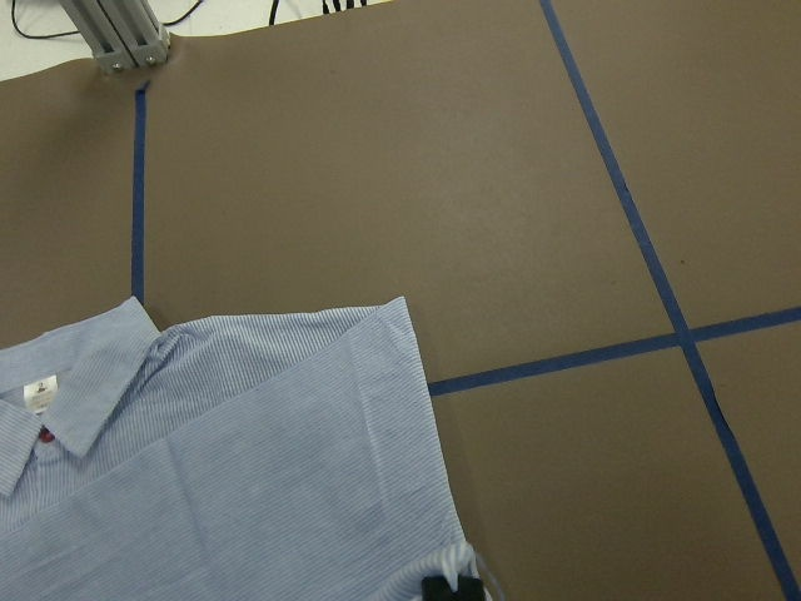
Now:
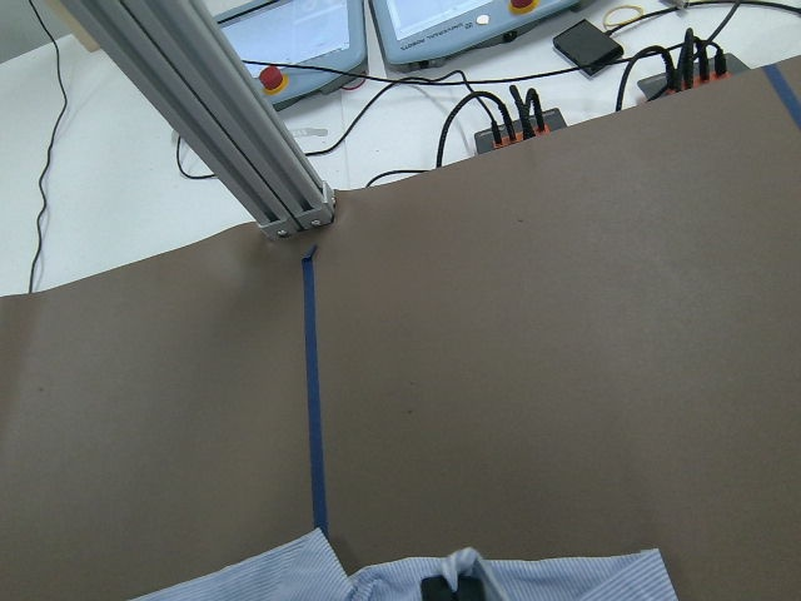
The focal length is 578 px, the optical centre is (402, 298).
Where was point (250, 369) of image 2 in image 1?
[79, 181]
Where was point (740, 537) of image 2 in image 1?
[461, 288]
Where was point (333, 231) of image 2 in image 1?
[167, 69]
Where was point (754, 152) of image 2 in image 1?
[513, 34]
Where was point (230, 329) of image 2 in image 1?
[61, 148]
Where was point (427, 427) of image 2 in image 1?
[237, 223]
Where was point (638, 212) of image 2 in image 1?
[424, 71]
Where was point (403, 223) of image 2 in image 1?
[232, 68]
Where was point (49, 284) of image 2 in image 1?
out of view
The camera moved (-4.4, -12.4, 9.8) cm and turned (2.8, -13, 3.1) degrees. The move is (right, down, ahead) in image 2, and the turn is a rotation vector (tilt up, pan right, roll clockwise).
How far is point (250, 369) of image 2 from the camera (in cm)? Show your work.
Match in image 1: (79, 181)
Lens distortion: small
Without the rotation = (79, 181) rotated by (-2.8, 13, -3.1) degrees = (231, 232)
Parallax in y = 232 - 369 = -137 px
Pixels from centre = 232 - 298 = -66 px
Depth = (focal length * move down - pixels from centre * move ahead) / parallax = (578 * (-12.4) - (-66) * 9.8) / (-137) = (-7167.2 - (-646.8)) / (-137) = -6520.4 / (-137) = 47.6 cm
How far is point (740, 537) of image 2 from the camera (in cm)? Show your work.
Match in image 1: (461, 288)
Lens distortion: small
Without the rotation = (461, 288) rotated by (-2.8, 13, -3.1) degrees = (599, 310)
Parallax in y = 310 - 537 = -227 px
Pixels from centre = 310 - 298 = 12 px
Depth = (focal length * move down - pixels from centre * move ahead) / parallax = (578 * (-12.4) - 12 * 9.8) / (-227) = (-7167.2 - 117.6) / (-227) = -7284.8 / (-227) = 32.1 cm
